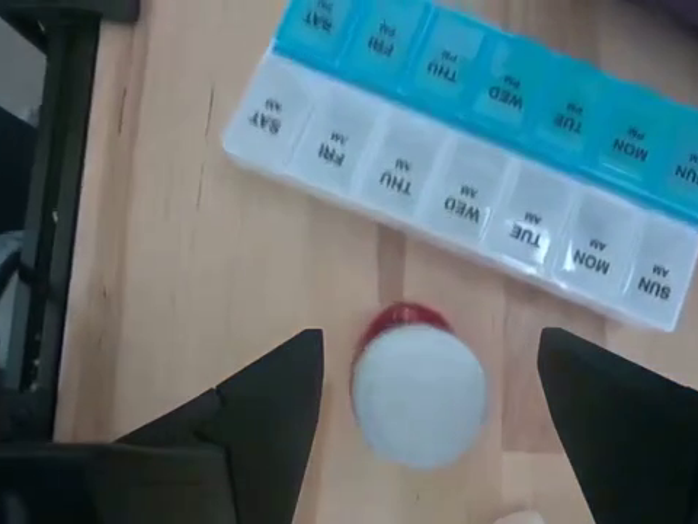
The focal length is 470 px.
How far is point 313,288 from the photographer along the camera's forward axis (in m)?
0.206

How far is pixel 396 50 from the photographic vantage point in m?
0.183

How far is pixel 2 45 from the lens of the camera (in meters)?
0.228

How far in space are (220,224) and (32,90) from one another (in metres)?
0.107

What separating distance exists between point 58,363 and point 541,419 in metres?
0.206

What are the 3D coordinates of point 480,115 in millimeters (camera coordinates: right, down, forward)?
(51, -57, 179)

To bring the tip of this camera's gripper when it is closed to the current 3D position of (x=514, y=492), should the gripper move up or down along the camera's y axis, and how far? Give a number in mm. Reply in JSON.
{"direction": "down", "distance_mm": 78}

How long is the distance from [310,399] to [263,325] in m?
0.116

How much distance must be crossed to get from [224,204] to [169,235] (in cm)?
2.7

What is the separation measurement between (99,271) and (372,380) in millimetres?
159

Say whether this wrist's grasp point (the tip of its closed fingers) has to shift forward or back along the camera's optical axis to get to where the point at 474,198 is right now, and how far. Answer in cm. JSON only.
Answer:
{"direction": "forward", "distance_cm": 6.8}

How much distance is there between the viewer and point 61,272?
21.1cm

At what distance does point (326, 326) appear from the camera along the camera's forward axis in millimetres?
204

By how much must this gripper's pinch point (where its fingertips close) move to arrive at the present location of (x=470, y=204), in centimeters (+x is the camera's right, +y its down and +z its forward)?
(2.6, -4.1, 6.8)

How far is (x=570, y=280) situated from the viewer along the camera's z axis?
171 mm

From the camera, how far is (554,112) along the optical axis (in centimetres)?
17.9

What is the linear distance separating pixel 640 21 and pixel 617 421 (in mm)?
225

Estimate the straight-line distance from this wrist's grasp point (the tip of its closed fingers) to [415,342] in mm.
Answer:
13

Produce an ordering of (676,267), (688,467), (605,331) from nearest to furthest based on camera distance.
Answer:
(688,467) → (676,267) → (605,331)

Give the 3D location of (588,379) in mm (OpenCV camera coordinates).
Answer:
(43, 21, 81)

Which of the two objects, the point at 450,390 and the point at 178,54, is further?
the point at 178,54

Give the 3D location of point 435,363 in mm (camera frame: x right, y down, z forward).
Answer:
(18, 21, 95)

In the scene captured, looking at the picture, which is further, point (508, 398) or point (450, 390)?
point (508, 398)

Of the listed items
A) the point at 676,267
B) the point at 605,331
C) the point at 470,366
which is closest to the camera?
the point at 470,366

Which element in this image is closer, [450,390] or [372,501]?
[450,390]

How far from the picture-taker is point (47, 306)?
20.9 cm

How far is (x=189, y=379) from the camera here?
203 mm
